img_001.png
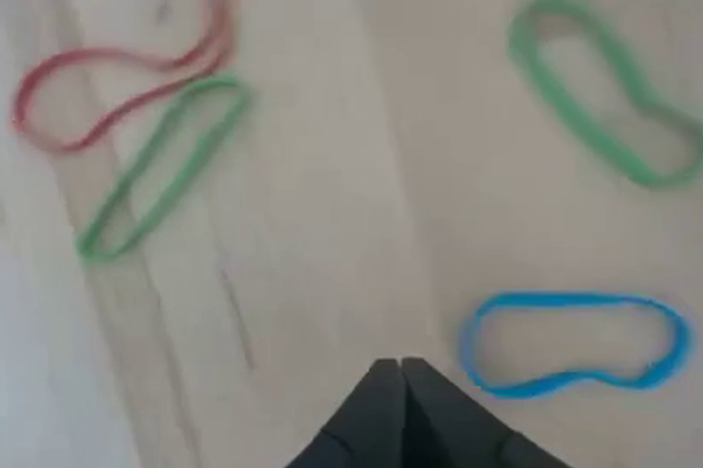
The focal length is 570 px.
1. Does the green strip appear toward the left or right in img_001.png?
left
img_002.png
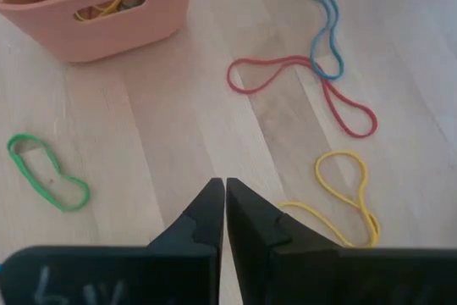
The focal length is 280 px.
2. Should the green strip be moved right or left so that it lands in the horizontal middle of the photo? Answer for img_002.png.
right
